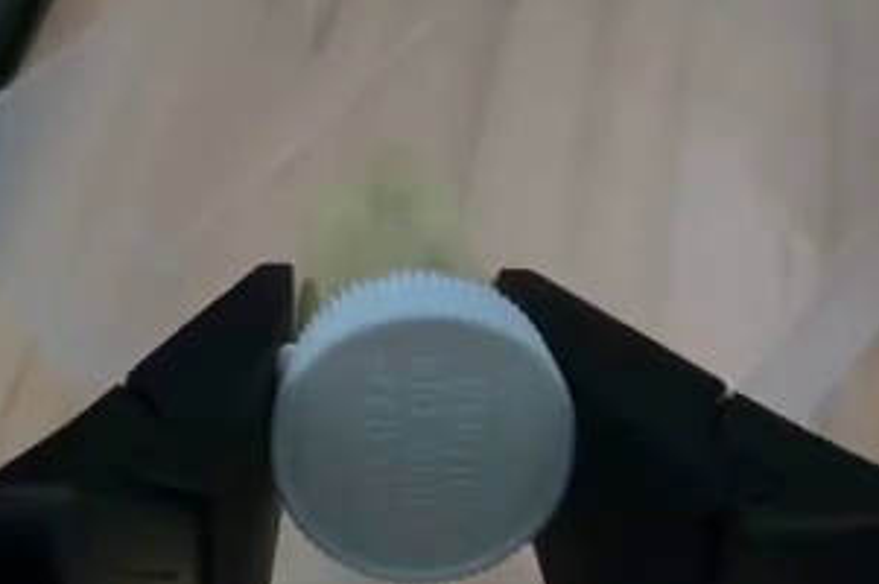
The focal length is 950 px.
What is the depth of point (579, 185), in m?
0.22
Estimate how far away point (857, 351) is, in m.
0.20
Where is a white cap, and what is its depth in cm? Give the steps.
Position in the image: (424, 419)
Opposite edges: (423, 273), (423, 582)
Size in pixels = 582 - 273 = 309 px
True size ≈ 2.6 cm
Depth = focal length · true size / size in pixels = 950 · 2.6 / 309 = 8.0 cm
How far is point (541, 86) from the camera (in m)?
0.23
